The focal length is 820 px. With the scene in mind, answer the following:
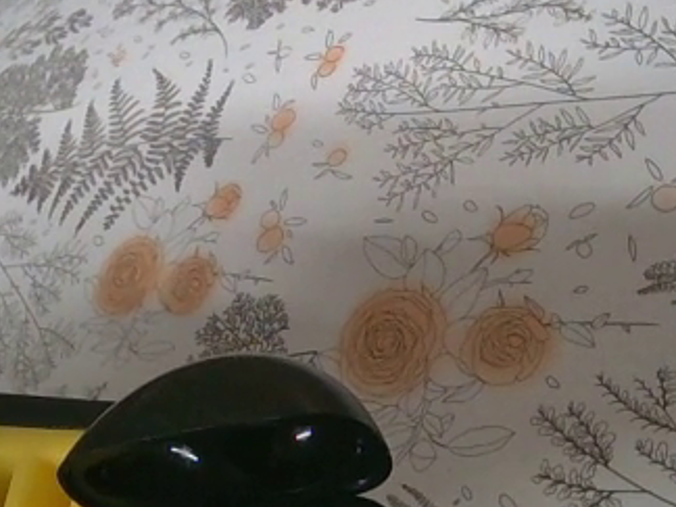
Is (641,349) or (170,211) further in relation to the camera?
(170,211)

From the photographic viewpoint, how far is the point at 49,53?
1.707ft

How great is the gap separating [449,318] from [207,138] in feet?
0.559

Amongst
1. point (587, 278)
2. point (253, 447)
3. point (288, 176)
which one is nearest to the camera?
point (253, 447)

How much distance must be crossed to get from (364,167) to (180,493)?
0.720 ft

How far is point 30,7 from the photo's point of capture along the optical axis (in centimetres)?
57.2

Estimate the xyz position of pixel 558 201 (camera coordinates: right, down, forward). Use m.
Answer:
(0.071, -0.017, 0.265)

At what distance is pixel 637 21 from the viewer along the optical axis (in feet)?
0.920

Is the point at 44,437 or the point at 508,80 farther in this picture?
the point at 508,80

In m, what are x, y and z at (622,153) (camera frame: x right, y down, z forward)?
(0.091, -0.032, 0.260)

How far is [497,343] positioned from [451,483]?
0.045 meters

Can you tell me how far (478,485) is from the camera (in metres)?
0.235

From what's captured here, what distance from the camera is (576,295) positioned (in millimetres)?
246

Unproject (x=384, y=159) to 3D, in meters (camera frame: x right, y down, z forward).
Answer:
(0.018, -0.036, 0.315)

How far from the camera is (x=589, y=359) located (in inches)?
9.25

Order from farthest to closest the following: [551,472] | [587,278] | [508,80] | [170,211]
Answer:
1. [170,211]
2. [508,80]
3. [587,278]
4. [551,472]

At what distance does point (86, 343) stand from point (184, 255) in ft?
0.199

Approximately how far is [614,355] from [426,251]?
0.077 metres

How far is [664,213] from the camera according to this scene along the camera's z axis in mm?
243

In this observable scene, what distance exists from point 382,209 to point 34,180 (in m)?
0.241

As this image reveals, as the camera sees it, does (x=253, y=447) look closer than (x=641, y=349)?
Yes

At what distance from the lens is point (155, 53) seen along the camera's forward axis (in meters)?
0.446

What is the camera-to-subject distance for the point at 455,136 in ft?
0.988
